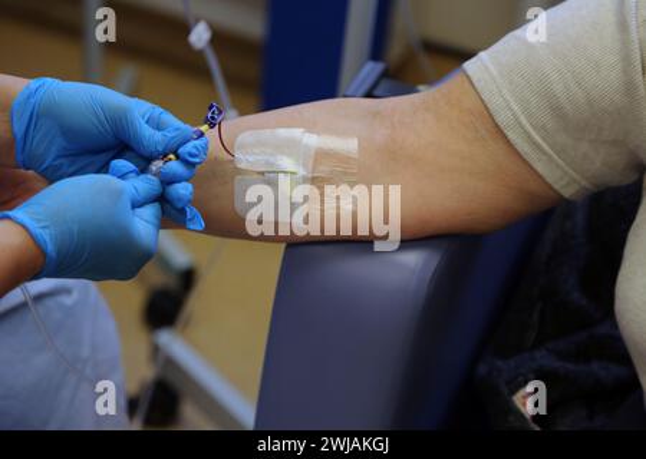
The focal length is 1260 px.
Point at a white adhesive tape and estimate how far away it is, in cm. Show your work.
Position in the image: (295, 152)
Endpoints: (234, 149), (358, 155)
Apparent size = √((358 - 234)² + (155 - 149)²) = 124 px
Physical size ≈ 9.7 cm
Distance = focal length × physical size / apparent size = 1260 × 9.7 / 124 = 98.6 cm
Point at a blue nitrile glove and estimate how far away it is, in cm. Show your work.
Position in the image: (96, 134)
Endpoints: (12, 114), (204, 158)
Apparent size = √((204 - 12)² + (158 - 114)²) = 197 px
Physical size ≈ 15.3 cm
Distance = focal length × physical size / apparent size = 1260 × 15.3 / 197 = 97.9 cm
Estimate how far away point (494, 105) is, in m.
0.965
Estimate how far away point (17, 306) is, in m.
1.069
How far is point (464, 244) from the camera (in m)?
0.995
